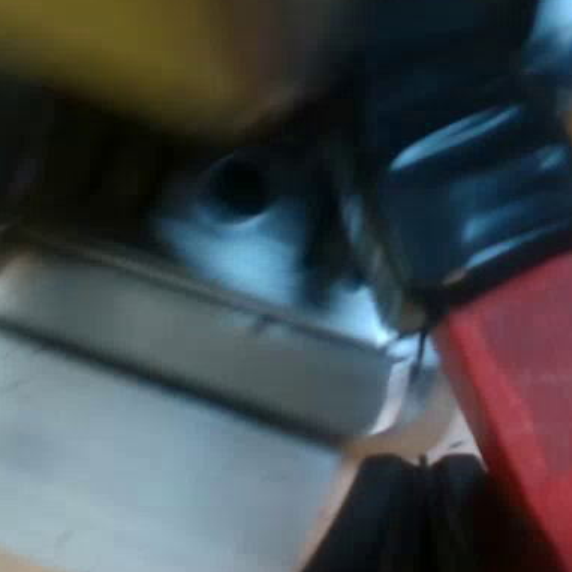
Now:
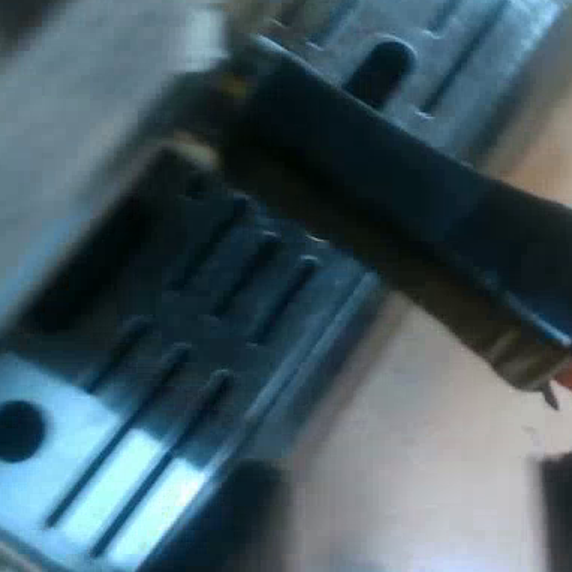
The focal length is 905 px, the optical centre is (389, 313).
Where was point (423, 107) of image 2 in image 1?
out of view
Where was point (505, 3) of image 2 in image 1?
out of view
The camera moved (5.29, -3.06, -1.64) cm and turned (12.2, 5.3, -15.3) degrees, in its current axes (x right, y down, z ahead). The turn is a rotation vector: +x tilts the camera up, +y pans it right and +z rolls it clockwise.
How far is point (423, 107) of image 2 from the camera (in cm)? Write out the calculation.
In image 1: out of view, so can't triangulate
Estimated depth ≈ 33.2 cm
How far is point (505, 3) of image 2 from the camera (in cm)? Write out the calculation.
In image 1: out of view, so can't triangulate
Estimated depth ≈ 35.6 cm
